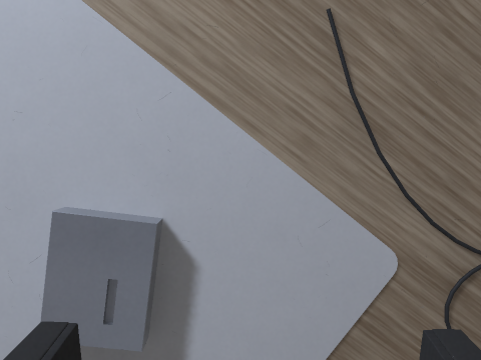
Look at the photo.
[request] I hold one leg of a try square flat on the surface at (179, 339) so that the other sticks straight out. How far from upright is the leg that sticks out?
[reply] 0°
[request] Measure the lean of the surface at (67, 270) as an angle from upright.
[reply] 90°
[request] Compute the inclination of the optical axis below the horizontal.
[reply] 86°
